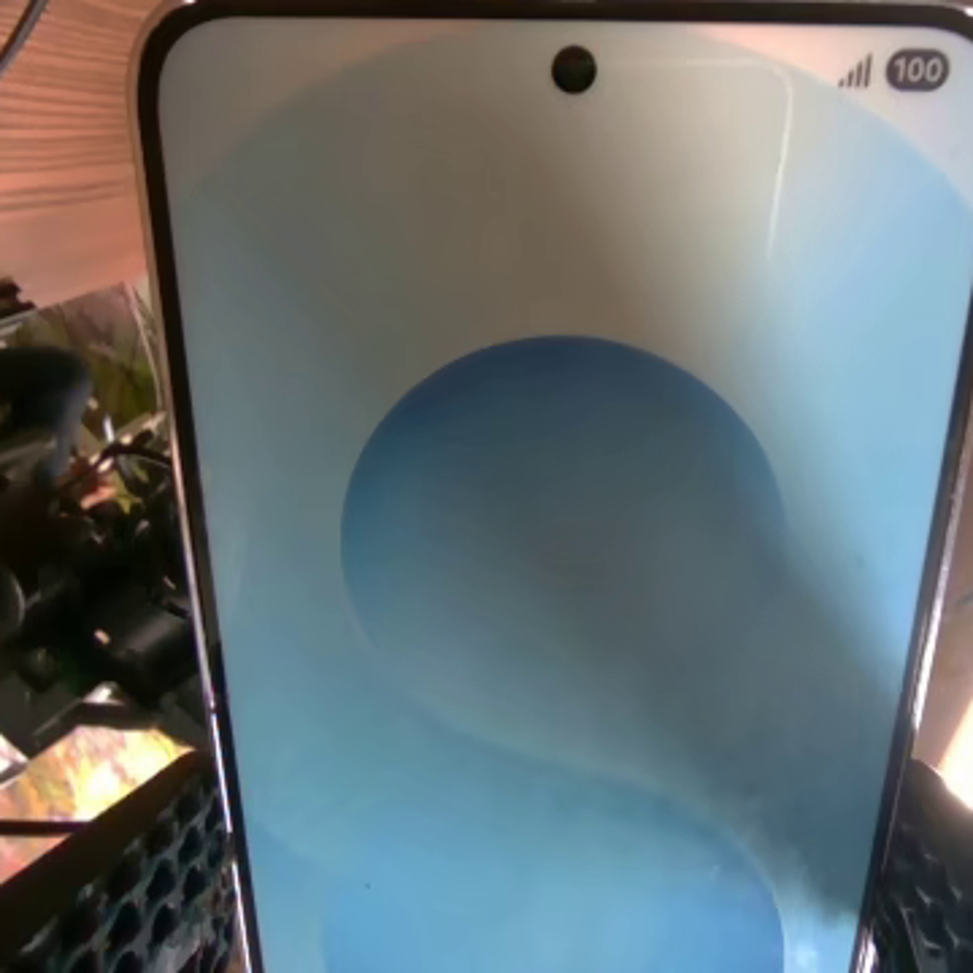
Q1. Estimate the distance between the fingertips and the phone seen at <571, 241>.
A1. Measured at the fingertips, my distance to the phone seen at <571, 241> is 5.9 centimeters.

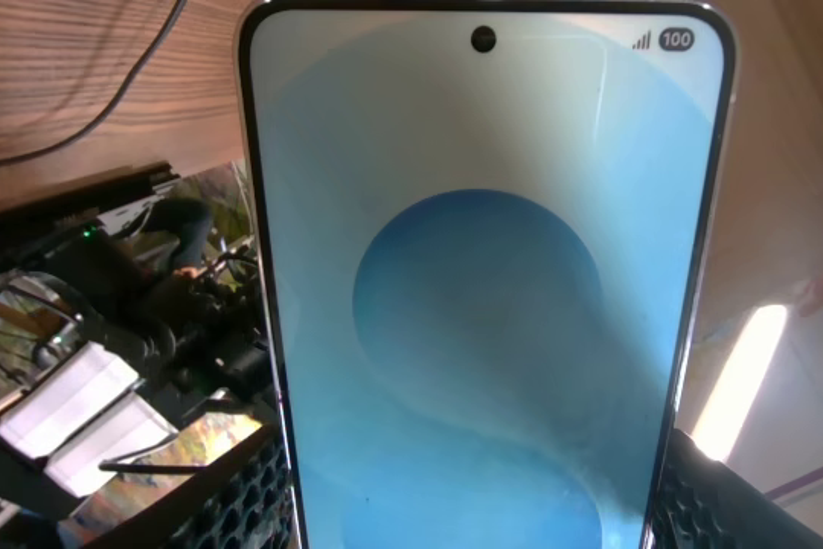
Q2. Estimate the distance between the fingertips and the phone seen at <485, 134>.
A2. Measured at the fingertips, my distance to the phone seen at <485, 134> is 5.9 centimeters.

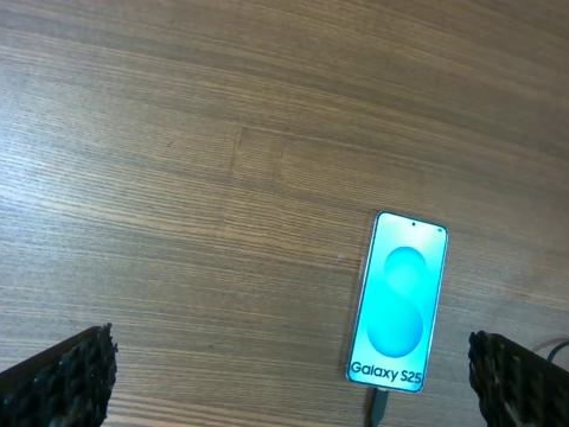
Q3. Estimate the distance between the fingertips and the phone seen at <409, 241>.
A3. Measured at the fingertips, my distance to the phone seen at <409, 241> is 26.1 centimeters.

